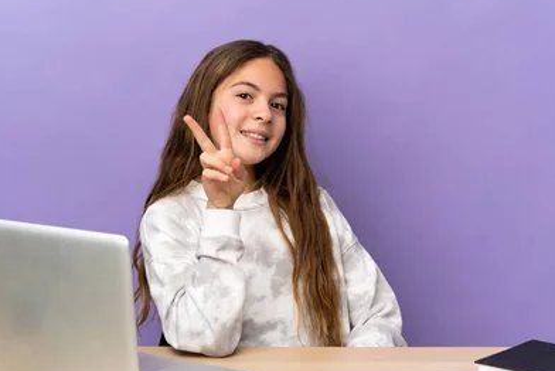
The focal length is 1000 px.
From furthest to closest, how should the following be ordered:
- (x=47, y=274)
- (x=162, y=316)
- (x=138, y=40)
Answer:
(x=138, y=40) > (x=162, y=316) > (x=47, y=274)

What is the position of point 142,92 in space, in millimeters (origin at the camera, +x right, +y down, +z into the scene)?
(-342, -234, 2544)

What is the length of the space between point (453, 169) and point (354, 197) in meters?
0.26

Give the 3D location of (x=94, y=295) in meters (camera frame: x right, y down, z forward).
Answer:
(-0.21, 0.13, 1.17)

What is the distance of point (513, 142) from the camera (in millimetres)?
2564

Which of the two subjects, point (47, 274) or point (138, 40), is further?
point (138, 40)

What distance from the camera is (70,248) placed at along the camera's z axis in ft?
3.86

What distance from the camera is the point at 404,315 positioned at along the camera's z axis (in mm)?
2635

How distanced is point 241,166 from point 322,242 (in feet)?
1.31

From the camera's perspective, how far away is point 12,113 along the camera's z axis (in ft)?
8.42

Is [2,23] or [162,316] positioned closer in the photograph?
[162,316]

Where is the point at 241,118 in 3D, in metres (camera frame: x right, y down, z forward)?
(-0.07, -0.14, 2.07)

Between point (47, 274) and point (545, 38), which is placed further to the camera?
point (545, 38)

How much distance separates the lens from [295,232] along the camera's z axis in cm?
207

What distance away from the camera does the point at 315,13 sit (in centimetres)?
253

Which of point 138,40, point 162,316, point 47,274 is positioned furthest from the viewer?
point 138,40

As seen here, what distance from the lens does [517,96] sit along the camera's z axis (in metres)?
2.56

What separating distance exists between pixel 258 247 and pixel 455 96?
0.77 m

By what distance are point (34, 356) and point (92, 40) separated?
1.42m

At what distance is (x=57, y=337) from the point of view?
1.22 meters

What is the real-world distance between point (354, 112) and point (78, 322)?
1.48 metres

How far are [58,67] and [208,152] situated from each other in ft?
3.17

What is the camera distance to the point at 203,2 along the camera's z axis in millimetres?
2529
